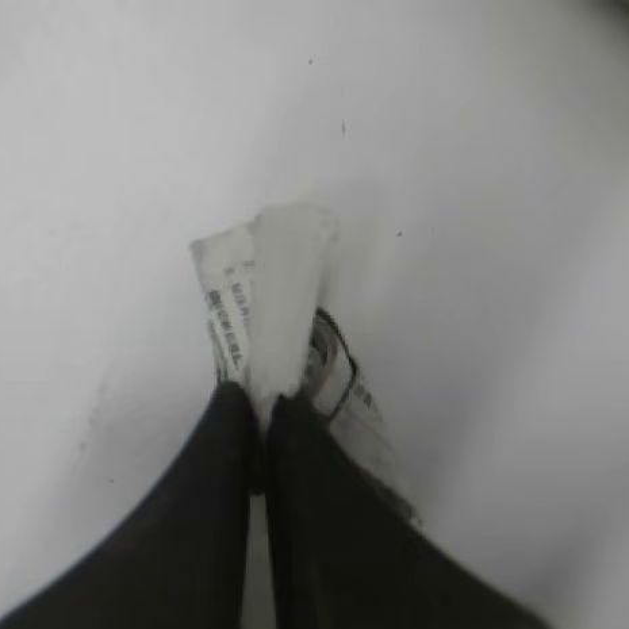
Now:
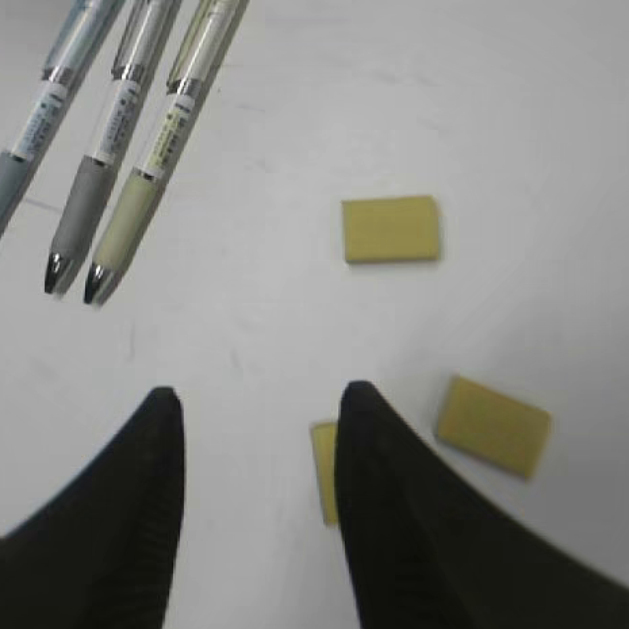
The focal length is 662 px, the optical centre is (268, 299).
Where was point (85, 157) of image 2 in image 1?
out of view
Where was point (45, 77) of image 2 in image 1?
out of view
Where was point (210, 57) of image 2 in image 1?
out of view
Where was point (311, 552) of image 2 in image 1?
out of view
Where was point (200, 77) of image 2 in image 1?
out of view
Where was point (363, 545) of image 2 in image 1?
on the gripper
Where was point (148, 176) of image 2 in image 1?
out of view
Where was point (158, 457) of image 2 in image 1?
on the gripper
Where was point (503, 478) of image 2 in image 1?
out of view
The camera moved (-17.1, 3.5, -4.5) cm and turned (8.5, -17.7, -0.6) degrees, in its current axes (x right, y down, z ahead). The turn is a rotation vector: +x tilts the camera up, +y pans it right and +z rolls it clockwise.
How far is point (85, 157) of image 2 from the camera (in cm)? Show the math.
Match in image 1: out of view, so can't triangulate
Depth by eye ≈ 25.7 cm
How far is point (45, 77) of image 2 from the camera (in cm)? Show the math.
Match in image 1: out of view, so can't triangulate
Depth by eye ≈ 26.6 cm
